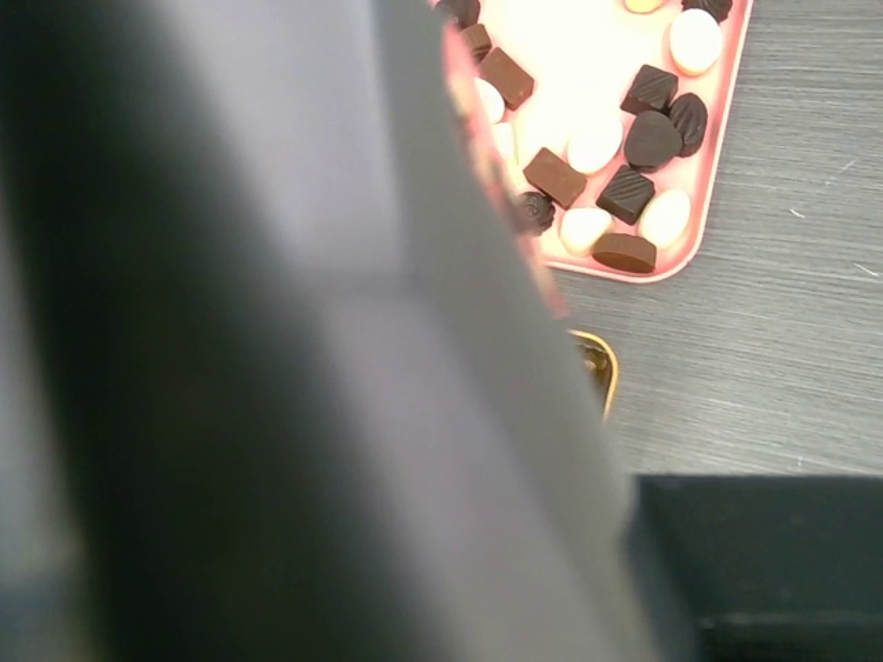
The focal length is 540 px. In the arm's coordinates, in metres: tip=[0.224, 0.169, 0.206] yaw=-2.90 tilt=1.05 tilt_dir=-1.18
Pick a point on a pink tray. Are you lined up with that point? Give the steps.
Pink tray: pixel (562, 40)
Spot straight below the gripper: (515, 407)
Error right in the image ≈ 0.036 m
Error up in the image ≈ 0.236 m
Image right, in the arm's axes = (cos(yaw), sin(yaw)) = (cos(-2.90), sin(-2.90)) = (-0.971, -0.239)
Image up, in the arm's axes = (-sin(yaw), cos(yaw)) = (0.239, -0.971)
Move = error right × image right + error up × image up = 0.036 × (-0.971, -0.239) + 0.236 × (0.239, -0.971) = (0.021, -0.238) m
Target = tip + move = (0.224, 0.169) + (0.021, -0.238) = (0.245, -0.069) m
Distance to move = √(0.021² + (-0.238)²) = 0.239 m
Lined up (within 0.02 m)? 0.239 ≥ 0.02, so no
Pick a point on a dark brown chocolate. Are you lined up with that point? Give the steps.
Dark brown chocolate: pixel (547, 173)
Spot straight below the gripper: (515, 407)
Error right in the image ≈ 0.024 m
Error up in the image ≈ 0.140 m
Image right, in the arm's axes = (cos(yaw), sin(yaw)) = (cos(-2.90), sin(-2.90)) = (-0.971, -0.239)
Image up, in the arm's axes = (-sin(yaw), cos(yaw)) = (0.239, -0.971)
Move = error right × image right + error up × image up = 0.024 × (-0.971, -0.239) + 0.140 × (0.239, -0.971) = (0.010, -0.142) m
Target = tip + move = (0.224, 0.169) + (0.010, -0.142) = (0.234, 0.027) m
Distance to move = √(0.010² + (-0.142)²) = 0.142 m
Lined up (within 0.02 m)? 0.142 ≥ 0.02, so no
